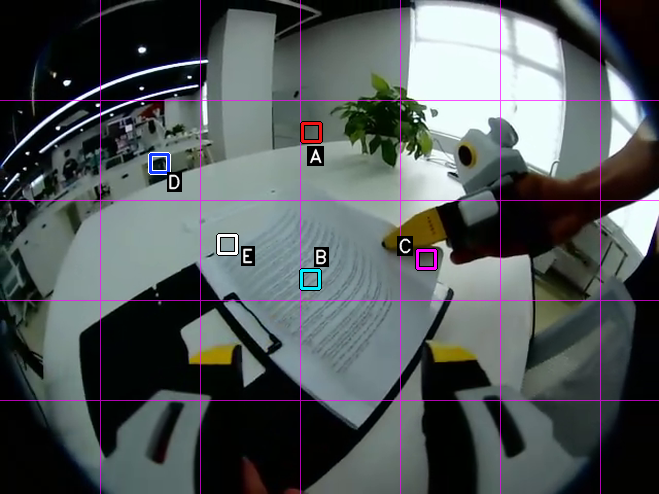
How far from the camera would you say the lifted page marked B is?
About 26.6 centimeters
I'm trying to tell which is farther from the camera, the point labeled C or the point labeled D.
The point labeled D
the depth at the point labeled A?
About 285.9 centimeters
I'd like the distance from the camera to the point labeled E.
About 33.0 centimeters
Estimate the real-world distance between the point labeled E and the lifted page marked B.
About 16.6 centimeters
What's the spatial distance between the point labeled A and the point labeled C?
About 319.6 centimeters
